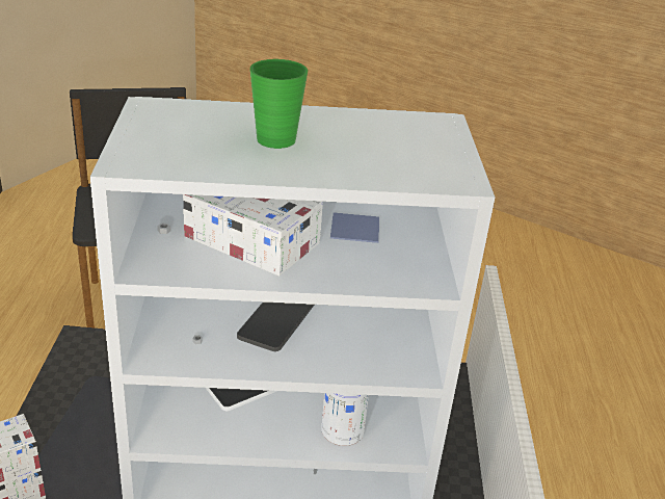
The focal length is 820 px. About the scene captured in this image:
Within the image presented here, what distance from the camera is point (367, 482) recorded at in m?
1.392

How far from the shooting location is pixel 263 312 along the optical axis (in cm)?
125.0

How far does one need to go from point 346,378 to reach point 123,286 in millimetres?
336

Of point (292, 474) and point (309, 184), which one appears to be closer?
point (309, 184)

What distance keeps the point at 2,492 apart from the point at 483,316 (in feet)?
2.915

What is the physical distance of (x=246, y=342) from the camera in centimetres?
119.7

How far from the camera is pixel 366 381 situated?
3.773 ft

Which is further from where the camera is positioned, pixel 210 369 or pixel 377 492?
pixel 377 492

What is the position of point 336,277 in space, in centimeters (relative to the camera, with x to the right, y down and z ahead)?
(0.5, 3.7, 108.8)

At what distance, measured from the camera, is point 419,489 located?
51.04 inches

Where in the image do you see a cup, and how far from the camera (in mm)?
(277, 100), 1006 mm

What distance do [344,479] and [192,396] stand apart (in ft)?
0.985

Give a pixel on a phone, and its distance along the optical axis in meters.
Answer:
(273, 324), 1.226 meters

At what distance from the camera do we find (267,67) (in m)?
1.047

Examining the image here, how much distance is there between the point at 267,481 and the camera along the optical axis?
1.377m

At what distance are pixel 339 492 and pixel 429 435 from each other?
232 mm

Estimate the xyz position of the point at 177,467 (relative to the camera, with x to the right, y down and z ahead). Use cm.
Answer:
(-26.5, 37.1, 138.8)

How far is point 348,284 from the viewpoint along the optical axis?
3.531 feet

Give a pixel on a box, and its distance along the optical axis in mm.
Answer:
(255,228), 1063 mm

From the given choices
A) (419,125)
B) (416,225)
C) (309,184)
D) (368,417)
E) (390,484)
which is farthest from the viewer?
(390,484)

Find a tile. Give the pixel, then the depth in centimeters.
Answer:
(355, 228), 119.1 centimeters
